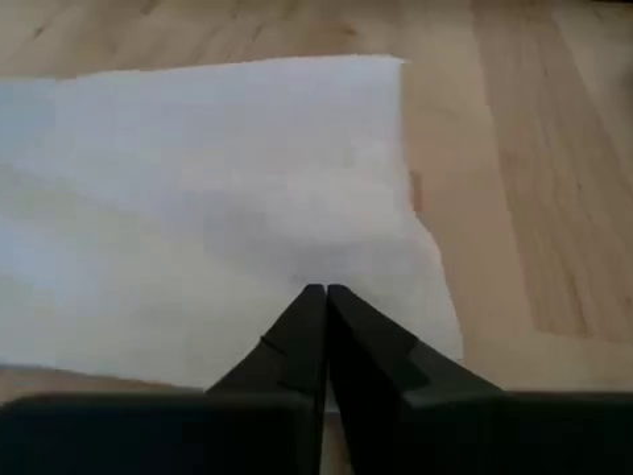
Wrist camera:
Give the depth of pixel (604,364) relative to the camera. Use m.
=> Depth: 0.102 metres.
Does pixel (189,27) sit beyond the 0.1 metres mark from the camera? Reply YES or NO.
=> YES.
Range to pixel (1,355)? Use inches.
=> Its depth is about 3.8 inches.
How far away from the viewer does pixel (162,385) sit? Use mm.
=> It's roughly 96 millimetres from the lens.
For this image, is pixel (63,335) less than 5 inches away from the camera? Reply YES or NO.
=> YES.
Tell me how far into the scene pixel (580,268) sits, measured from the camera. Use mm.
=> The camera is 118 millimetres from pixel (580,268).
